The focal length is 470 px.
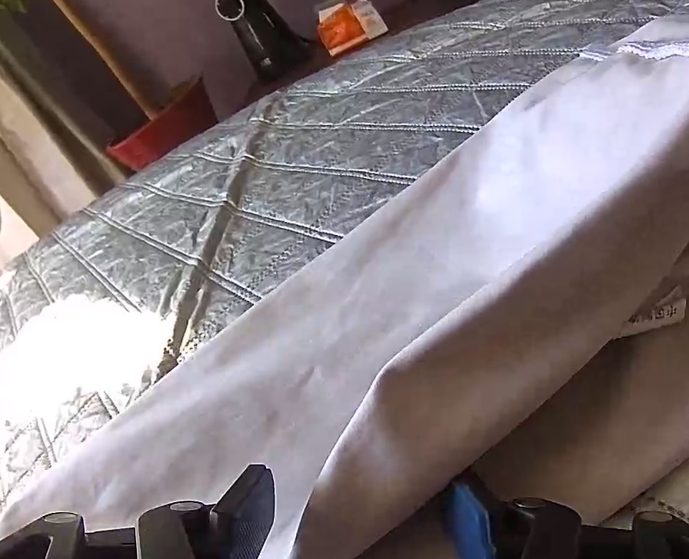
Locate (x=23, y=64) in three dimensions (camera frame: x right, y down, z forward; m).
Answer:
(-0.774, -0.544, 1.133)

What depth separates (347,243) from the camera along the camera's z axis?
0.710ft

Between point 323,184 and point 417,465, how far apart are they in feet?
0.821

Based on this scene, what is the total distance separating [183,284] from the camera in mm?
354

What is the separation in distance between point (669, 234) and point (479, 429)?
0.227 ft

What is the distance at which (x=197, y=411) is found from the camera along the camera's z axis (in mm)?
200

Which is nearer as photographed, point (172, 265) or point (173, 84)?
point (172, 265)

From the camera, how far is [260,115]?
1.760 ft

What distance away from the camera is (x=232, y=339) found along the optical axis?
0.709 feet

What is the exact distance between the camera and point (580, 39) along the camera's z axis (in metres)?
0.335

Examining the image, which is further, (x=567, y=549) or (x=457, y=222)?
(x=457, y=222)

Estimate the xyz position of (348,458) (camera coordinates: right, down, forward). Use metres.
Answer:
(0.001, 0.043, 0.132)

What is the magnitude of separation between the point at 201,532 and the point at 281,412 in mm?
81

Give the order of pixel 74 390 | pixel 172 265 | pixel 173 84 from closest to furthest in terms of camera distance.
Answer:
pixel 74 390 < pixel 172 265 < pixel 173 84

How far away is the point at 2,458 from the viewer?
33.2 cm

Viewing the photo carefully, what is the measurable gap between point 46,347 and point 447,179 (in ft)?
1.233

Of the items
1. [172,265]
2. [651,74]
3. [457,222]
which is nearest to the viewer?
[651,74]

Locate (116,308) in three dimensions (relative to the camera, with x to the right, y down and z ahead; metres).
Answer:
(-0.169, 0.018, 0.392)

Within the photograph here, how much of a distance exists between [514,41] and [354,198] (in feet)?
0.621

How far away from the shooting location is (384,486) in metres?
0.130

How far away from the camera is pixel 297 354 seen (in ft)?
0.631

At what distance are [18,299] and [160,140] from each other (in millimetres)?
594

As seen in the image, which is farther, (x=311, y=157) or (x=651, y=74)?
(x=311, y=157)
